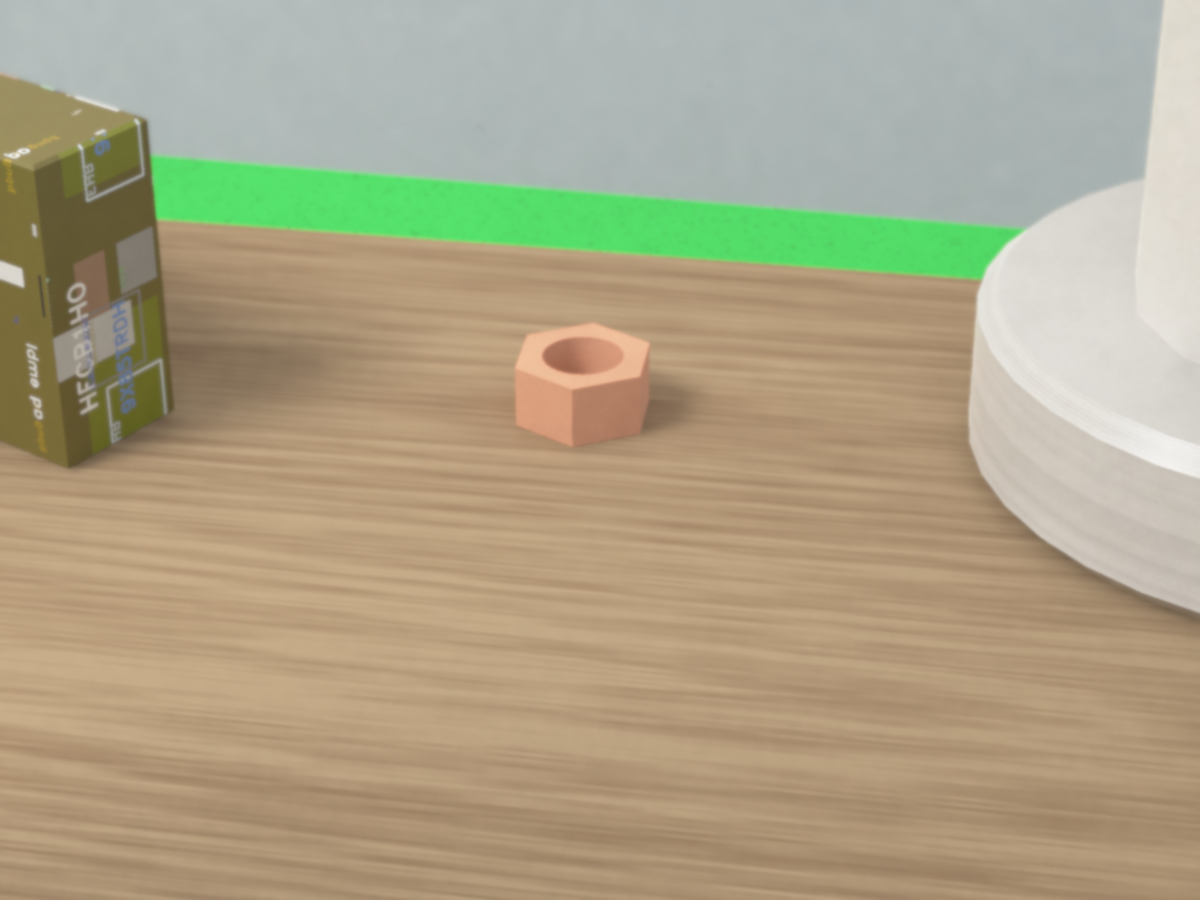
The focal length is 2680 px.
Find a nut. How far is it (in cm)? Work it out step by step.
Pixel: (582, 384)
Opposite edges: (516, 385), (648, 385)
Span in pixels = 648 - 516 = 132 px
Actual span ≈ 2.7 cm
Depth = focal length · actual span / span in pixels = 2680 · 2.7 / 132 = 54.8 cm
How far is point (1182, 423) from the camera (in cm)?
48.2
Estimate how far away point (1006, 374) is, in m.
0.508
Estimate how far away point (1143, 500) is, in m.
0.482
